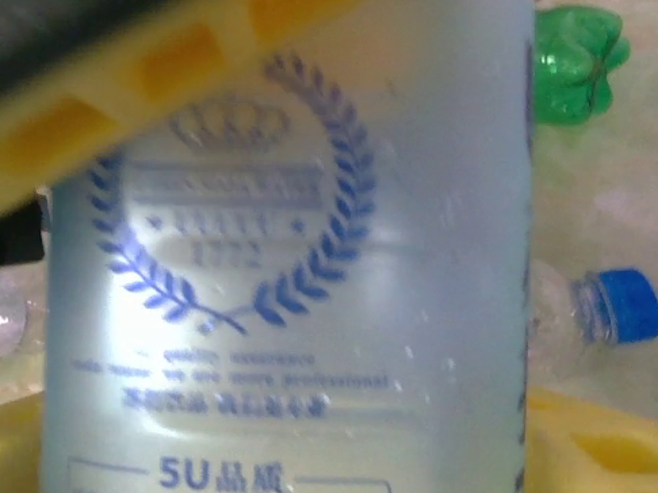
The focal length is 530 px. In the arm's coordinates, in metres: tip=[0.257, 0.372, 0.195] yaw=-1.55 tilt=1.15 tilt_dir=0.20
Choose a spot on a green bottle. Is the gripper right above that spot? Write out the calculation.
Green bottle: pixel (580, 64)
Spot straight below the gripper: (277, 407)
Error right in the image ≈ 0.118 m
Error up in the image ≈ 0.180 m
Image right, in the arm's axes = (cos(yaw), sin(yaw)) = (cos(-1.55), sin(-1.55)) = (0.021, -1.000)
Image up, in the arm's axes = (-sin(yaw), cos(yaw)) = (1.000, 0.021)
Move = error right · image right + error up · image up = 0.118 · (0.021, -1.000) + 0.180 · (1.000, 0.021) = (0.182, -0.114) m
New position = tip + move = (0.257, 0.372) + (0.182, -0.114) = (0.439, 0.258) m
Distance to move = √(0.182² + (-0.114)²) = 0.215 m
Lined up (within 0.02 m)? 0.215 ≥ 0.02, so no
